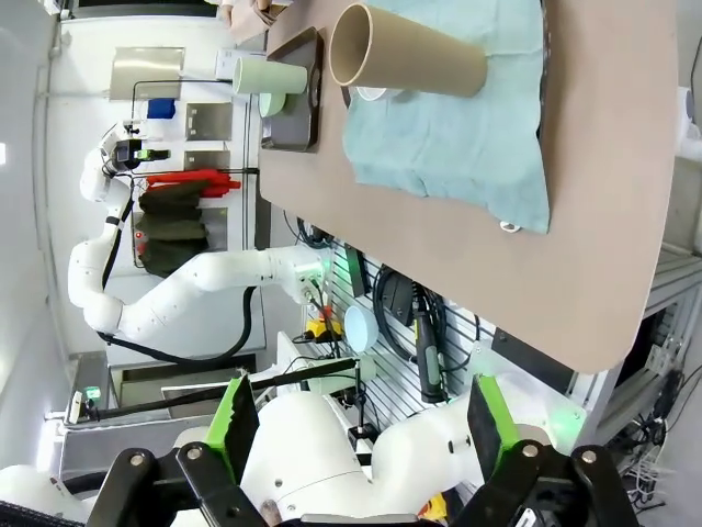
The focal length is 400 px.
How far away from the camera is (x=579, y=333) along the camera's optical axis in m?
0.337

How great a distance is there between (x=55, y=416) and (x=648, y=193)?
14.167 feet

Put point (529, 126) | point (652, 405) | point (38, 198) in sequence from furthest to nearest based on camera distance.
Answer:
point (38, 198) → point (652, 405) → point (529, 126)

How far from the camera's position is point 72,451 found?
2.610 meters

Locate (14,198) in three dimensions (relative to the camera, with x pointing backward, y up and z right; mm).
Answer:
(-2568, 666, -3050)

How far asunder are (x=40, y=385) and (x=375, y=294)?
3804 millimetres

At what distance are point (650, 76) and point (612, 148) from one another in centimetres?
7.7

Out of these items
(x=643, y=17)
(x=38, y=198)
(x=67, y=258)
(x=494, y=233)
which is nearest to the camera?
(x=643, y=17)

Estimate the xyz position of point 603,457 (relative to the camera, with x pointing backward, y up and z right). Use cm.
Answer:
(-8.3, -4.9, 6.5)

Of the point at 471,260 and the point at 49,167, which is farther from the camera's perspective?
the point at 49,167

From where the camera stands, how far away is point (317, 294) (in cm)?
117.8

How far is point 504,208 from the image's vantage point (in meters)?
0.391

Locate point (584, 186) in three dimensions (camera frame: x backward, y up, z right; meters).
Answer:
(-0.318, 0.079, 0.209)

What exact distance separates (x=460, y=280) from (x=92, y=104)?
4316mm

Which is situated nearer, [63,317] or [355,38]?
[355,38]

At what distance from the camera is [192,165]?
390.2 centimetres

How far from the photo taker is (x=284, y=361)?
144.5cm

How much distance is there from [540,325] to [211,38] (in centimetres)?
439.3

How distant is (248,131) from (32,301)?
2907 mm

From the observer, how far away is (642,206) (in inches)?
10.56

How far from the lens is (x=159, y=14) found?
10.454 feet

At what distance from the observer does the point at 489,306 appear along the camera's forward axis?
0.443m

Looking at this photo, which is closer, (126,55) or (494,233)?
(494,233)
